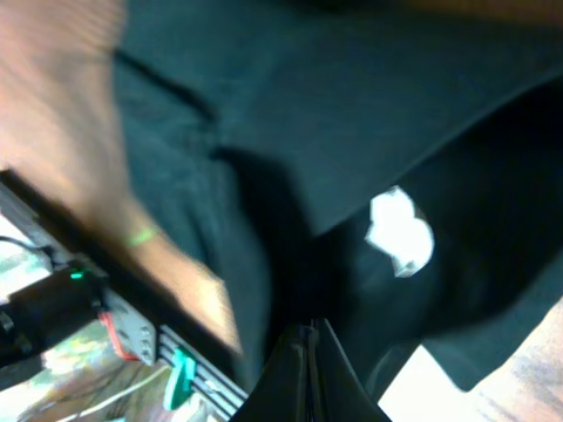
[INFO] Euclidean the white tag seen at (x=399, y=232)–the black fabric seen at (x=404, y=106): 0.064 m
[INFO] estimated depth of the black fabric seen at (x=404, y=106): 0.159 m
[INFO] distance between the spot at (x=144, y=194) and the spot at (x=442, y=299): 0.239 m
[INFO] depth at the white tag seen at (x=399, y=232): 0.190 m
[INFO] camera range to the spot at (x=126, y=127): 0.297 m
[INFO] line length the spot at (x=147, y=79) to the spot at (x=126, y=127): 0.053 m
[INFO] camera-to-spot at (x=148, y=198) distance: 0.318 m
